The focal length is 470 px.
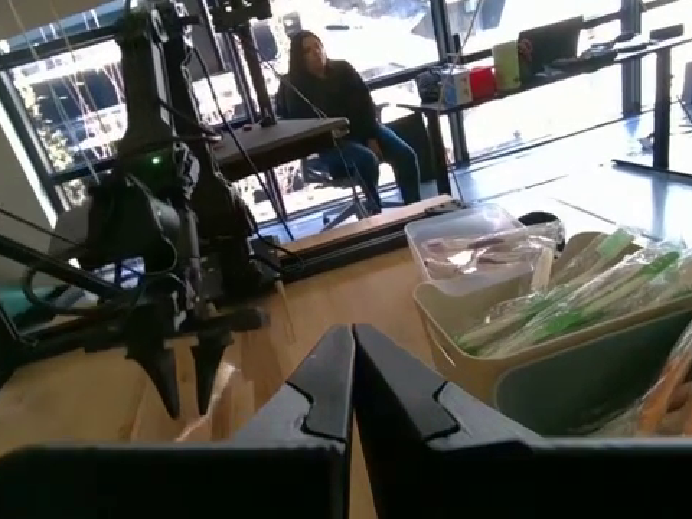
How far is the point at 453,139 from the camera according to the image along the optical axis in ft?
12.014

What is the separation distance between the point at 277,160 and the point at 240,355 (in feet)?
2.308

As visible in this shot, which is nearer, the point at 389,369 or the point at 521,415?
the point at 389,369

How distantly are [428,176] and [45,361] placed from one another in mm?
2691

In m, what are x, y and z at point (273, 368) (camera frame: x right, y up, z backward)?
(-0.082, -0.121, -0.517)

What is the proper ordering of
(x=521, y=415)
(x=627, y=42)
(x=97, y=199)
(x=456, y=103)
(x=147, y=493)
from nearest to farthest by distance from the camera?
(x=147, y=493) < (x=521, y=415) < (x=97, y=199) < (x=456, y=103) < (x=627, y=42)

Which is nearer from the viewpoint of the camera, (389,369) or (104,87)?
(389,369)

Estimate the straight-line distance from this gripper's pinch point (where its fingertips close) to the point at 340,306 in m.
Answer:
0.502

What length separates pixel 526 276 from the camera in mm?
449

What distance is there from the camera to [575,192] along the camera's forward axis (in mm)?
2935

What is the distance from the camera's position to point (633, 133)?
3.650 metres

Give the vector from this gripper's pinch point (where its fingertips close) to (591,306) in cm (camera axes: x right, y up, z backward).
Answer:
(18.4, -1.8, -26.2)

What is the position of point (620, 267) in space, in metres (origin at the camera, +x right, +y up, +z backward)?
(0.212, -0.006, -0.379)

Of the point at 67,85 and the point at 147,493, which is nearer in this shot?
the point at 147,493

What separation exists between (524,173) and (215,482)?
372.8 cm

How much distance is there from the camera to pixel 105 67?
10.105 ft

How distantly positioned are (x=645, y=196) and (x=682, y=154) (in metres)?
0.647

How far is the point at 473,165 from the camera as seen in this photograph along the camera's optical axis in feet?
12.352

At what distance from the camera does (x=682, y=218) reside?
234.3cm

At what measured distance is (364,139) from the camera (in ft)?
8.974

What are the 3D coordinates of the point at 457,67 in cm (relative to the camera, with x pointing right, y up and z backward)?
(53.1, 92.7, -229.5)

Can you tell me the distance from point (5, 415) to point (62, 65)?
3253mm

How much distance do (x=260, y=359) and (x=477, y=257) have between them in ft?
0.882

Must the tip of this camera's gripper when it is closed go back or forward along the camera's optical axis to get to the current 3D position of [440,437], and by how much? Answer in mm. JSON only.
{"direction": "back", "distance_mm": 50}

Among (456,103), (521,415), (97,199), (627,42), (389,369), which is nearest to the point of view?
(389,369)

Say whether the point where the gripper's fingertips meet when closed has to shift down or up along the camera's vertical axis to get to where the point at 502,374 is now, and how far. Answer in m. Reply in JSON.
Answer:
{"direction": "down", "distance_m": 0.056}

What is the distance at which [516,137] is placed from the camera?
3729 mm
